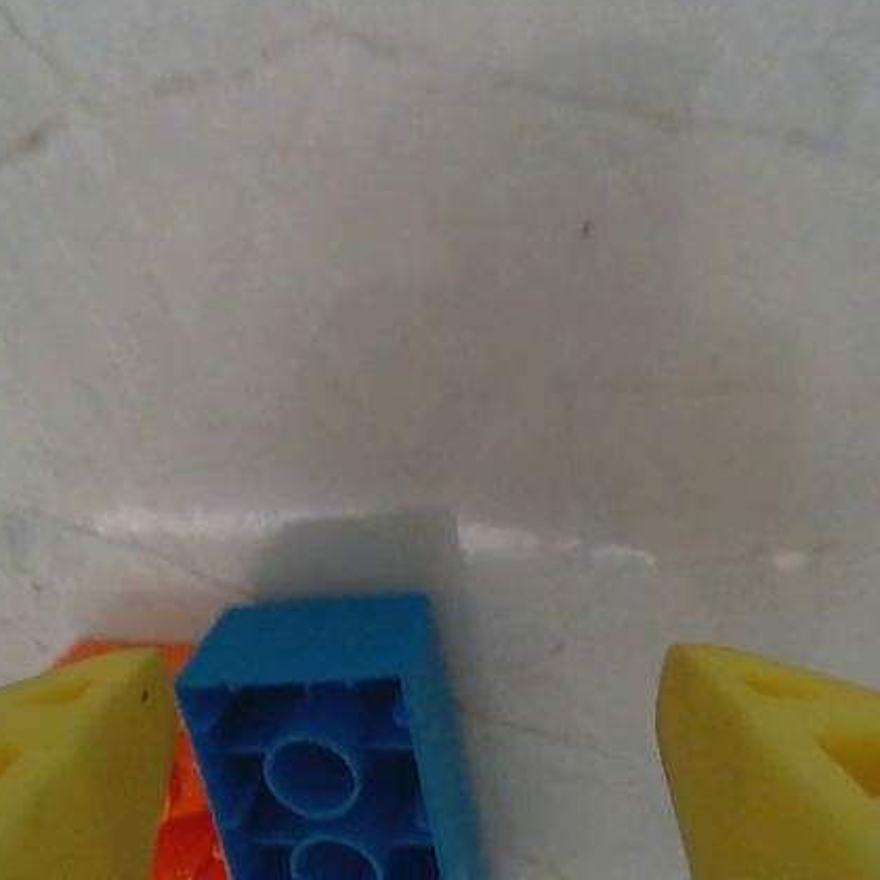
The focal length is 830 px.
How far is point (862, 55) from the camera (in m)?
0.093
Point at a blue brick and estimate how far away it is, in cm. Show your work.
Pixel: (324, 734)
Edges: (202, 774), (456, 724)
Span in pixels = sqrt((456 - 202)^2 + (774 - 724)^2) = 259 px
Actual span: about 3.6 cm
Distance = focal length * actual span / span in pixels = 830 * 3.6 / 259 = 11.5 cm
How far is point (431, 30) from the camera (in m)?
0.101
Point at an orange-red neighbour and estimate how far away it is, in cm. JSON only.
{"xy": [185, 834], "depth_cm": 12.8}
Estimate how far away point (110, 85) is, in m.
0.110
